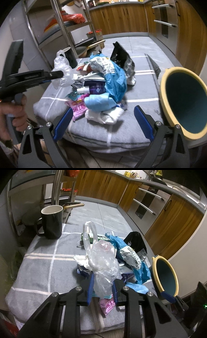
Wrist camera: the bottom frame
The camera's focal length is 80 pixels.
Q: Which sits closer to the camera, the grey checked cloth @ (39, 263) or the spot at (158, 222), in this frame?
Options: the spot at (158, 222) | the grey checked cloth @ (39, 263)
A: the grey checked cloth @ (39, 263)
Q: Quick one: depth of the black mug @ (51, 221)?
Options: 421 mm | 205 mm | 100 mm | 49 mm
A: 205 mm
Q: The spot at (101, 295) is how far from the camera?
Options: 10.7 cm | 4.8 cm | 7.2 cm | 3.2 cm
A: 10.7 cm
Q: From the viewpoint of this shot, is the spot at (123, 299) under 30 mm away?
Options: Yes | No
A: No
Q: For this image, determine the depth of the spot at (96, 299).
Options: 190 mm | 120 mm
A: 190 mm
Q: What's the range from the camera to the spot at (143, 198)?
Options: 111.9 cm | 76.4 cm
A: 76.4 cm
